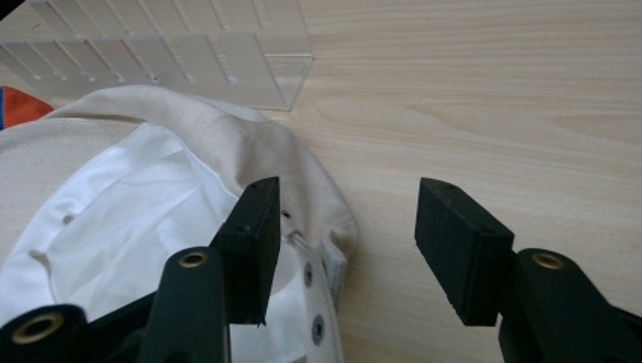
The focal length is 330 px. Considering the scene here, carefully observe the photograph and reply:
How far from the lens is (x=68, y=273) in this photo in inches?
6.81

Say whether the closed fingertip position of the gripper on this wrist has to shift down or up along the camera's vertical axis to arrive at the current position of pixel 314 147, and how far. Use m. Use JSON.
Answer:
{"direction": "up", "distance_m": 0.030}

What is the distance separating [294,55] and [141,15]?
14.5cm

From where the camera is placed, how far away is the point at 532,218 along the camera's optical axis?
0.17 meters

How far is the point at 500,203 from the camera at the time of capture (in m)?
0.17

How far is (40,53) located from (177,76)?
137 millimetres

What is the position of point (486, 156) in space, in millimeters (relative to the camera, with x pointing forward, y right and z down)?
(191, 97, -14)

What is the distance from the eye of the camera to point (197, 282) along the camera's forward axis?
0.06 m

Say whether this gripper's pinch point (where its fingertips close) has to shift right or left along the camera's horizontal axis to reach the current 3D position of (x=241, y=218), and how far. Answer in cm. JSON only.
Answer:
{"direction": "left", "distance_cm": 2.7}

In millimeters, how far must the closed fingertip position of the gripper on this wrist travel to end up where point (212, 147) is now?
63

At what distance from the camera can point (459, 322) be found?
0.491 feet

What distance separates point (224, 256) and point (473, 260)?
0.178 ft

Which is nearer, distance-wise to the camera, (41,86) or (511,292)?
(511,292)

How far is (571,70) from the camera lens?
209 mm

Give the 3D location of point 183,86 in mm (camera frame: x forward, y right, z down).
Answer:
(260, -108, -75)

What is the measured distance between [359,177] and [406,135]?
42mm

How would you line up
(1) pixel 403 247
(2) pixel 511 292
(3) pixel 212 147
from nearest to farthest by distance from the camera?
(2) pixel 511 292 → (3) pixel 212 147 → (1) pixel 403 247

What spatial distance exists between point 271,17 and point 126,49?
0.11 meters

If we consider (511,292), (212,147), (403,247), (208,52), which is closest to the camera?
(511,292)

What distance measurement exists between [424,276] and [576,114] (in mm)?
133

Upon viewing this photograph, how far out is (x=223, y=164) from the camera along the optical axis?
128mm

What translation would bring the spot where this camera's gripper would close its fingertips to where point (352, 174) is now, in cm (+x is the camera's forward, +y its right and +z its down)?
(9.4, 1.1, -1.1)

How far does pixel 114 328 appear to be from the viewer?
0.06 metres

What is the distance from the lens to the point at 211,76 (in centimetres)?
24.0

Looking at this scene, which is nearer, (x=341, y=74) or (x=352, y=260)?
(x=352, y=260)

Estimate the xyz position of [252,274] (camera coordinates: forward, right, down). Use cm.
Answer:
(7.3, -1.5, 2.1)

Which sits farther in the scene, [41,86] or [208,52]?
[41,86]
